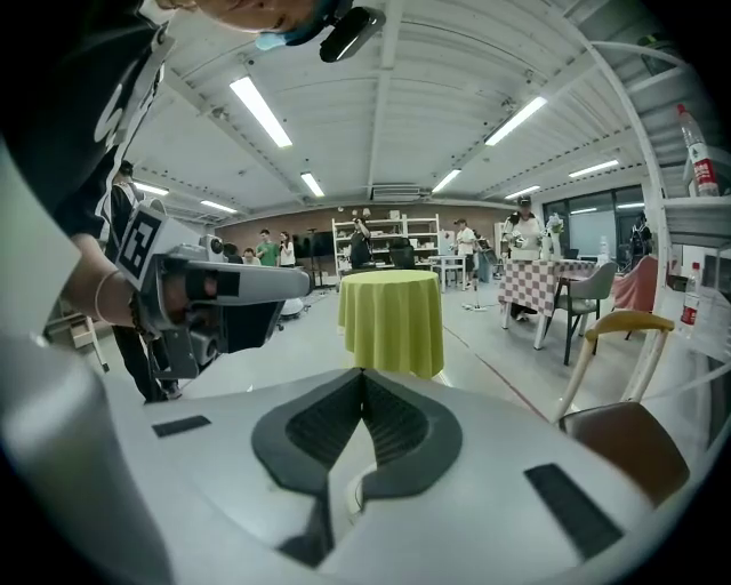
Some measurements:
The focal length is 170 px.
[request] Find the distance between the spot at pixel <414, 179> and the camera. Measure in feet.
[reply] approx. 13.5 ft
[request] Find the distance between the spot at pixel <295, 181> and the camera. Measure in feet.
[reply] approx. 12.0 ft
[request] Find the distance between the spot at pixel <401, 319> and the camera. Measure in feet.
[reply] approx. 2.7 ft
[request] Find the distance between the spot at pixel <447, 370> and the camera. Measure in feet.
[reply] approx. 3.7 ft
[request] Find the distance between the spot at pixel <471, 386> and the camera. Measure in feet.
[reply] approx. 3.0 ft
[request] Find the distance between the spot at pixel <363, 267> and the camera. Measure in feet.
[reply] approx. 10.0 ft
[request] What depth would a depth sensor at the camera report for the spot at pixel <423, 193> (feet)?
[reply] approx. 14.6 ft
